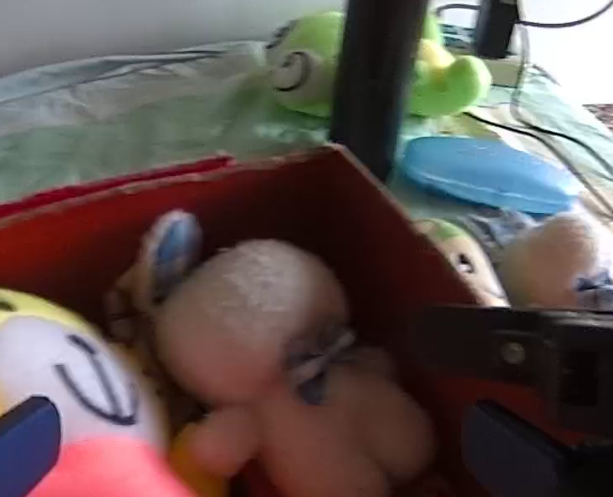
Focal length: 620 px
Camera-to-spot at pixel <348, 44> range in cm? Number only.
40.8
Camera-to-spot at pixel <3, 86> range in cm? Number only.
49.4
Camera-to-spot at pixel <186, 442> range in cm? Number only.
21.2
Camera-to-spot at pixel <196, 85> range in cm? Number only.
54.4
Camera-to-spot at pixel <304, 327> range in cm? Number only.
22.8
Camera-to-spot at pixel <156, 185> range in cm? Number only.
23.9
